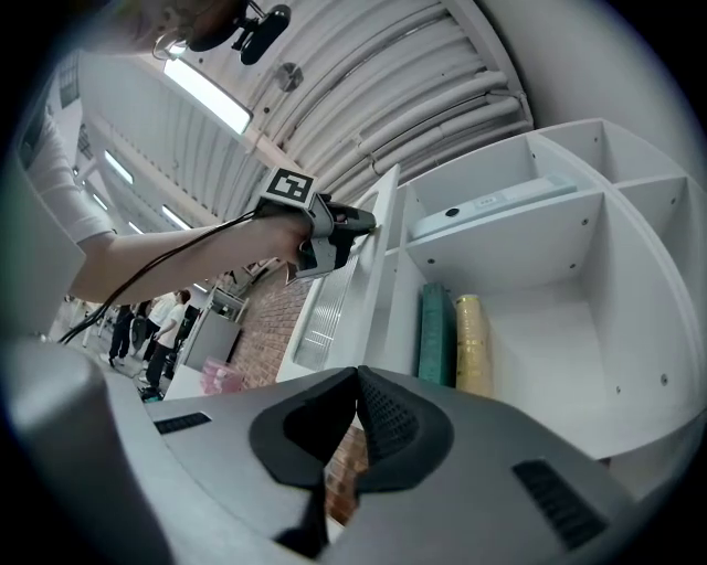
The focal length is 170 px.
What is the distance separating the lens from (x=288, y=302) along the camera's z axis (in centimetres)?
158.8

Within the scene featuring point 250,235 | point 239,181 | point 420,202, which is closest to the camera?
point 250,235

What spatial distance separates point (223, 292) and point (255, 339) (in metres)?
1.877

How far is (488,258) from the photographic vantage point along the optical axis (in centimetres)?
29.6

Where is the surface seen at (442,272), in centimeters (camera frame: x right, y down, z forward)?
(20.9, -2.3, 37.3)

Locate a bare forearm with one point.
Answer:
(166, 258)

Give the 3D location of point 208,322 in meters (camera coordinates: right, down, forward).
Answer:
(-2.250, 0.630, 2.035)

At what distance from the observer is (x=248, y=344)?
1.871m

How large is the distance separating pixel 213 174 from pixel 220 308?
2199mm

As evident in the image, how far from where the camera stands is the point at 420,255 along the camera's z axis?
0.355m

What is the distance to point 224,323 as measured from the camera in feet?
7.287

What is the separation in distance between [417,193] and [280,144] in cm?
179.7

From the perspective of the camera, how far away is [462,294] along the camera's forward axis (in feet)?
1.356

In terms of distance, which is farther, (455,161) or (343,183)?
(343,183)

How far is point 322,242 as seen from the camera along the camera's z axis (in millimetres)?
247

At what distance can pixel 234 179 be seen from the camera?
6.279ft

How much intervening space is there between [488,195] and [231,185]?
3105 millimetres

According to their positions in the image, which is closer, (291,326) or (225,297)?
(291,326)
